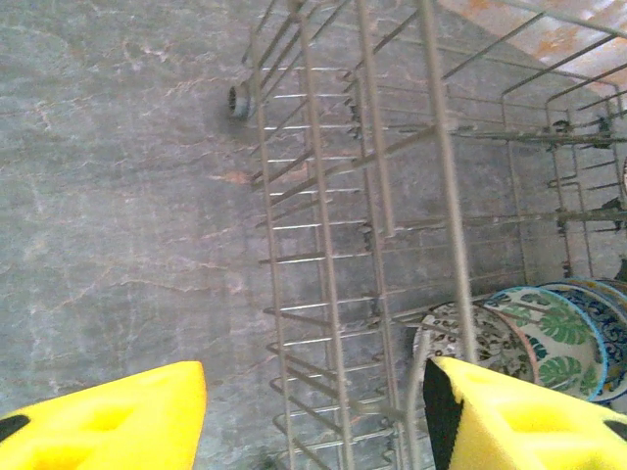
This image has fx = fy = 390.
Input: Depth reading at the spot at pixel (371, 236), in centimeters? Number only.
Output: 41.2
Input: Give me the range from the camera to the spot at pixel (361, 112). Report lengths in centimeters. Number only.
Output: 42.3
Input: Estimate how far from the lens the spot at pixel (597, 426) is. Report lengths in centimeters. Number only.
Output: 6.0
